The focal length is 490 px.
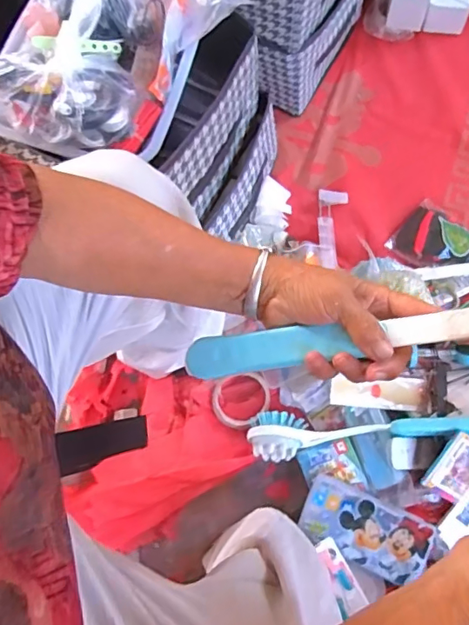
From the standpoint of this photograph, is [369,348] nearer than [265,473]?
Yes

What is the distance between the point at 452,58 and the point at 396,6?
0.509 ft

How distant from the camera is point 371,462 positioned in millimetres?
721

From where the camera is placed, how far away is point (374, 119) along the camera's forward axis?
0.901 meters

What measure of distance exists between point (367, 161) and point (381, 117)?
10.2 centimetres

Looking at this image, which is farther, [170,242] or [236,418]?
[236,418]

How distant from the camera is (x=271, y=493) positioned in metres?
0.778

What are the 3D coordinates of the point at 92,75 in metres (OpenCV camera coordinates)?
(-0.155, -0.270, 0.558)

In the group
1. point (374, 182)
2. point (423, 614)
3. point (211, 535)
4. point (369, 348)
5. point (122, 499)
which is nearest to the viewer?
point (423, 614)

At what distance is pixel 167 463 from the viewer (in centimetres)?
74.4

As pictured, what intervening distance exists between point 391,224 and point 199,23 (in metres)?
0.454

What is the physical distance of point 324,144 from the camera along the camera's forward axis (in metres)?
0.898

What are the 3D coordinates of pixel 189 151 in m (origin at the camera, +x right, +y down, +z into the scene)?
(-0.049, -0.192, 0.574)

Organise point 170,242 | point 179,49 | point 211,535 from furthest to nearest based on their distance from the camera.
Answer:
point 211,535
point 179,49
point 170,242

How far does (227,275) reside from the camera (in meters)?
0.361

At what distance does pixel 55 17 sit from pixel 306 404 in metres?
0.628

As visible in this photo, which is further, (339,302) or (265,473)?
(265,473)

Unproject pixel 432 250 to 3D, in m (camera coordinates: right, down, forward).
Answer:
(0.345, -0.110, 0.807)

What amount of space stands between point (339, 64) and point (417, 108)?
0.177m

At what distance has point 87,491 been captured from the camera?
2.320 ft

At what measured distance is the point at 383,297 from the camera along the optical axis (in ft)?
1.124

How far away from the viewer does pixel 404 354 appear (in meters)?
0.333

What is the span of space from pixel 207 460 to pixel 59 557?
1.412ft
